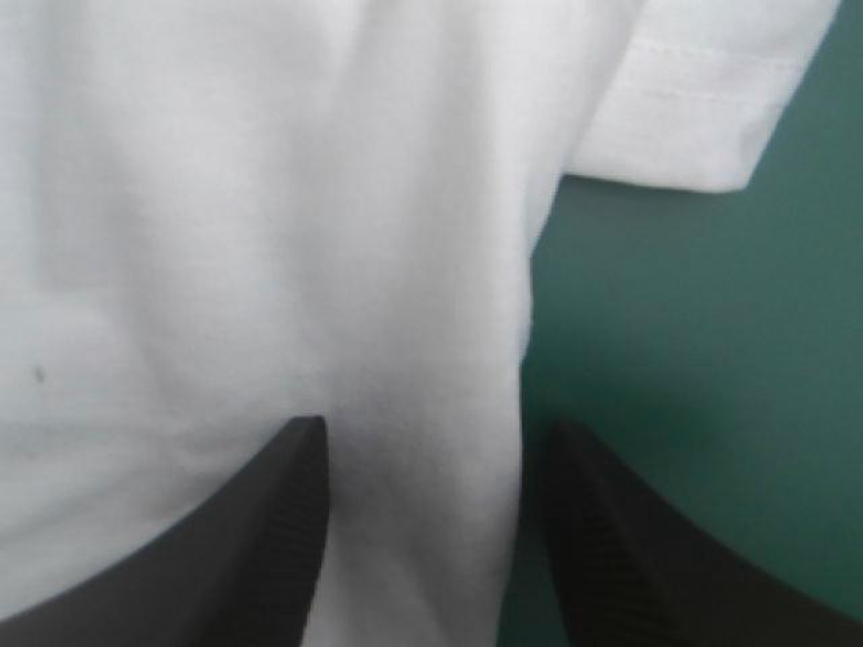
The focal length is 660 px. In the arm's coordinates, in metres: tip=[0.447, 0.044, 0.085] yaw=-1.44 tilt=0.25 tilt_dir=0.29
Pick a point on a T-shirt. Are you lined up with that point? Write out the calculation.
T-shirt: at (271, 243)
Going straight down, the gripper lands at: (437, 467)
Offset right in the image ≈ -0.030 m
Offset up in the image ≈ 0.040 m
Image right, in the arm's axes = (cos(yaw), sin(yaw)) = (cos(-1.44), sin(-1.44)) = (0.130, -0.991)
Image up, in the arm's axes = (-sin(yaw), cos(yaw)) = (0.991, 0.130)
Move = offset right * image right + offset up * image up = -0.030 * (0.130, -0.991) + 0.040 * (0.991, 0.130) = (0.036, 0.035) m
New position = tip + move = (0.447, 0.044) + (0.036, 0.035) = (0.483, 0.079) m
Distance to move = sqrt(0.036^2 + 0.035^2) = 0.050 m
Lined up (within 0.02 m)? 0.050 >= 0.02, so no
